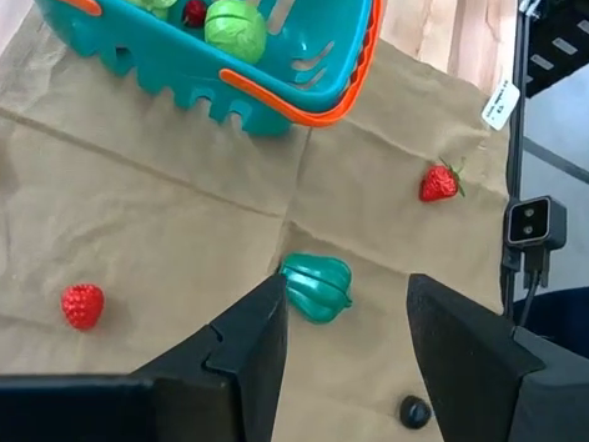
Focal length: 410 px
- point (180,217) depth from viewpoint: 30cm
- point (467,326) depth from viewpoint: 7cm
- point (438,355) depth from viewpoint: 8cm
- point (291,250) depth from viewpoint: 32cm
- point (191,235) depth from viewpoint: 30cm
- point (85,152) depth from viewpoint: 29cm
